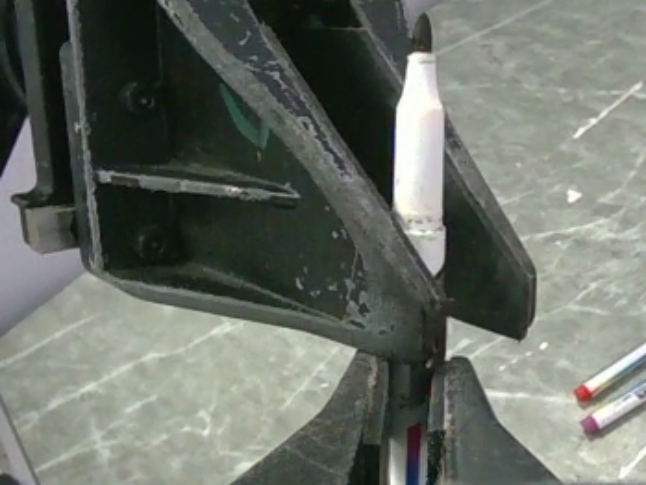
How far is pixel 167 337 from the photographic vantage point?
0.680 metres

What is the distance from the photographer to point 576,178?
60.0cm

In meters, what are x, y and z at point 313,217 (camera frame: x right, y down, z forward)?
(-0.001, -0.004, 0.144)

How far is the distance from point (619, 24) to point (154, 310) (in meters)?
0.480

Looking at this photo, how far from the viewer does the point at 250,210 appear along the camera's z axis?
0.159 meters

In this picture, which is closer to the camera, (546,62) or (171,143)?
(171,143)

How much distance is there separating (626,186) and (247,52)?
48.9cm

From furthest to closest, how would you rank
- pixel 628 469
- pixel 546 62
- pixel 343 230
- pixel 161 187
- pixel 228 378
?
pixel 546 62, pixel 228 378, pixel 628 469, pixel 161 187, pixel 343 230

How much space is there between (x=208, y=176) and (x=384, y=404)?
68mm

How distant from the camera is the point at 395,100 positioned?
0.532 feet

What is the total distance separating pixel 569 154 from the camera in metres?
0.620

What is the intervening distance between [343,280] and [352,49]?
55 mm

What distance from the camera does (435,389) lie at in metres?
0.120

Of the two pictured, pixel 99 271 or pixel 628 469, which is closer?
pixel 99 271

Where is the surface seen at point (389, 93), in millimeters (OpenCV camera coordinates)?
(14, -30, 163)

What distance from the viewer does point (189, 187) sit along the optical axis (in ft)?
0.530

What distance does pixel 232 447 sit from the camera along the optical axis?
57.4cm

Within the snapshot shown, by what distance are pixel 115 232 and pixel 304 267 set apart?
45mm

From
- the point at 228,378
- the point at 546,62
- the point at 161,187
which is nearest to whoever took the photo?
the point at 161,187

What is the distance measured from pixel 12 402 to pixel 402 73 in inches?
24.79

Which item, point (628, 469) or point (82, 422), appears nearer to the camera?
point (628, 469)

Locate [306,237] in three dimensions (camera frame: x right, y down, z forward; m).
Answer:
(-0.002, -0.001, 0.147)

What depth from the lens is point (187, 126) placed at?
0.557 ft
